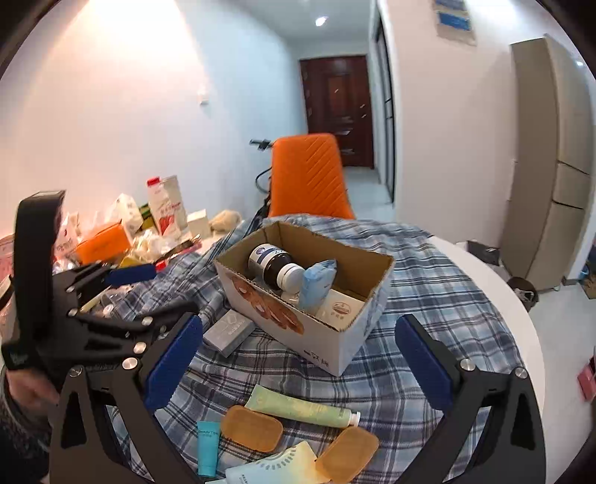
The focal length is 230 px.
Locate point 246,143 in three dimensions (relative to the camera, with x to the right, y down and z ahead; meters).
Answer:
(-0.446, -0.934, 1.844)

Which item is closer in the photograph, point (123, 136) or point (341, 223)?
point (341, 223)

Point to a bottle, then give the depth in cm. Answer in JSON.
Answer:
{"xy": [274, 266], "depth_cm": 29.9}

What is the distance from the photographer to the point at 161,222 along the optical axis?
559 mm

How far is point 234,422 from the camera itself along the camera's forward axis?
18.2 cm

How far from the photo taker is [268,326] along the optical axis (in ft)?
0.930

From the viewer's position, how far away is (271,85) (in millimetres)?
2183

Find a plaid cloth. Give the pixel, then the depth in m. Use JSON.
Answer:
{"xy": [428, 283], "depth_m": 0.345}

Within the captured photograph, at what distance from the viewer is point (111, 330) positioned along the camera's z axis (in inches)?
4.01

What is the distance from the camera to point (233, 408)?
0.636ft

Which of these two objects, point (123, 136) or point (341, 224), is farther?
point (123, 136)

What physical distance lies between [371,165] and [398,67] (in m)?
2.983

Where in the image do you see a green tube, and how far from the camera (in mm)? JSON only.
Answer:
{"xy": [302, 406], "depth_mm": 193}

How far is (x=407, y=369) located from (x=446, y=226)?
64.09 inches

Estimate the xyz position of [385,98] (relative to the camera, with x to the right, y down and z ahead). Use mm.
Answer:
(1143, -1946, 2342)

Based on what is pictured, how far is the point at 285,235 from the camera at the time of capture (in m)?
0.377

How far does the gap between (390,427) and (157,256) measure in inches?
22.61

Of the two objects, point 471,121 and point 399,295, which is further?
point 471,121

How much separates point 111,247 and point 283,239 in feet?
1.450

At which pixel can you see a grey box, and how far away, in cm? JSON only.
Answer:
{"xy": [229, 331], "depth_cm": 28.6}

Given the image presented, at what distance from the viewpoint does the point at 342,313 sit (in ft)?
0.860
